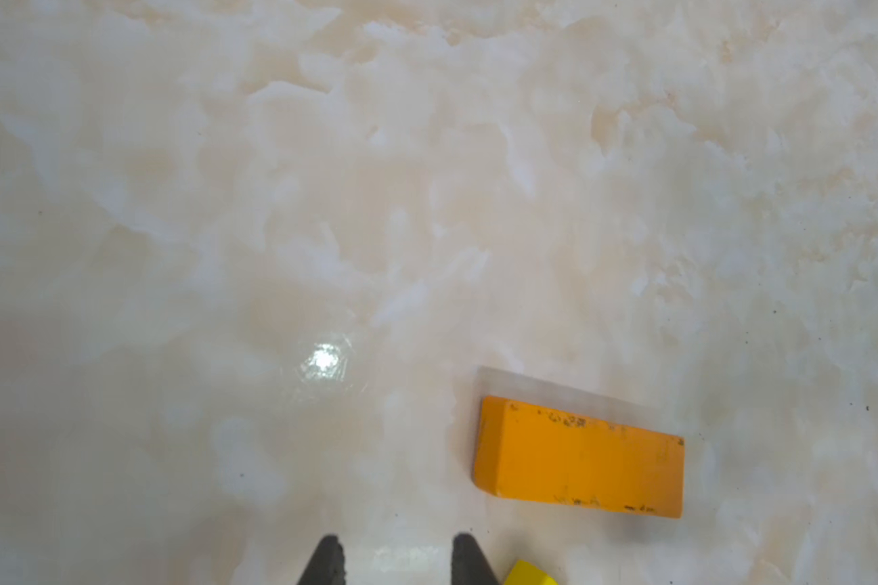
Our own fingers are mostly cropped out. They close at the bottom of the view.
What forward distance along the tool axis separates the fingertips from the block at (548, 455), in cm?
4.8 centimeters

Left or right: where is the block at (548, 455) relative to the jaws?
right

